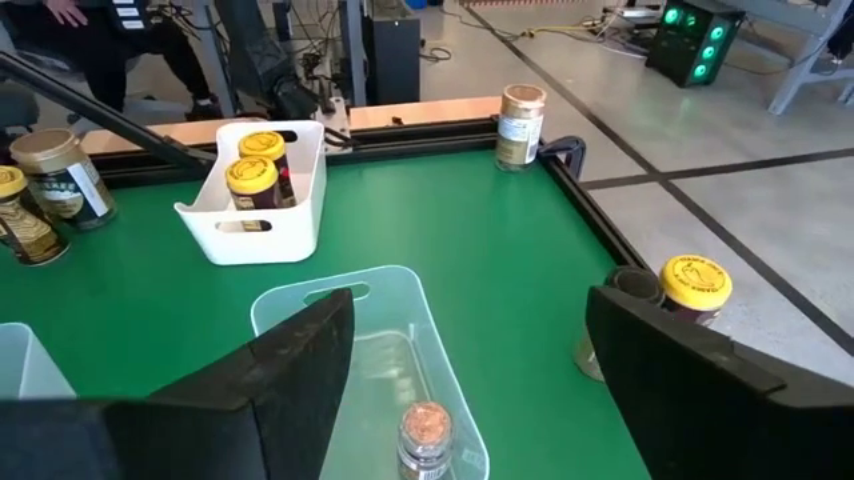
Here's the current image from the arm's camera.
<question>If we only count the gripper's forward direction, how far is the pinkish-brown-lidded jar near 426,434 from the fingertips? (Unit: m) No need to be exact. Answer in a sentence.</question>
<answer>Along the gripper's pointing direction, the pinkish-brown-lidded jar near 426,434 lies ahead of the fingertips by 0.13 meters.</answer>
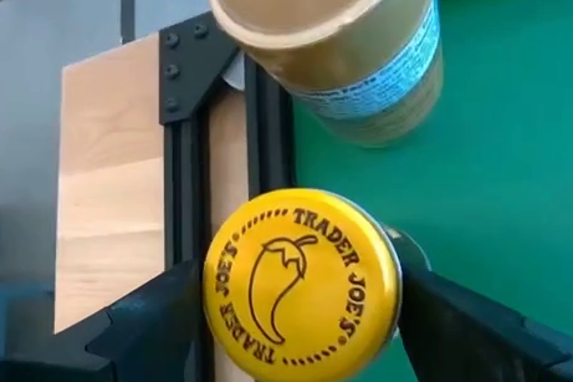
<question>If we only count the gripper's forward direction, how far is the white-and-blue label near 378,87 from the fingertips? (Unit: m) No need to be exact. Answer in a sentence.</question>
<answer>Along the gripper's pointing direction, the white-and-blue label near 378,87 lies ahead of the fingertips by 0.04 meters.</answer>
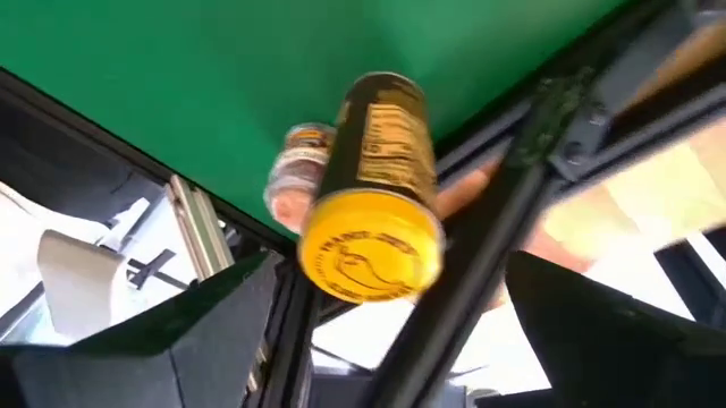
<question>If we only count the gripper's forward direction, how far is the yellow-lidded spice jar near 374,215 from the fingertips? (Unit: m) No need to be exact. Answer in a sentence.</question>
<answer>Along the gripper's pointing direction, the yellow-lidded spice jar near 374,215 lies ahead of the fingertips by 0.02 meters.</answer>
